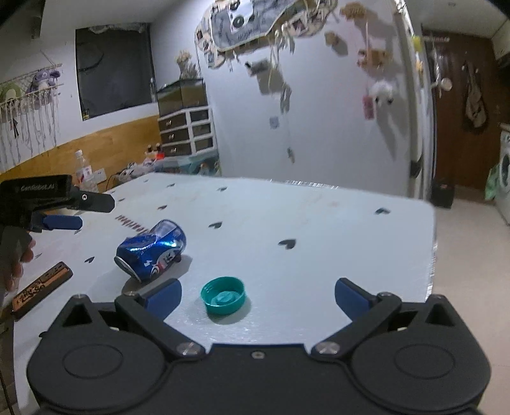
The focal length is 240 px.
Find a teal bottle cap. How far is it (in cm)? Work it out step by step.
Pixel: (223, 296)
Edge pixels: (202, 300), (244, 291)
Size in pixels = sqrt((244 - 202)^2 + (300 - 291)^2) = 43 px
Physical size ≈ 5.0 cm
Distance = focal length * physical size / size in pixels = 240 * 5.0 / 43 = 27.9 cm
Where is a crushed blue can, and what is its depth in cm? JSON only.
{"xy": [147, 254], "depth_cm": 29.9}
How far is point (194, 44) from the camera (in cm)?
121.2
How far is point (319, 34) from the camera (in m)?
0.787
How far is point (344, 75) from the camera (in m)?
0.829
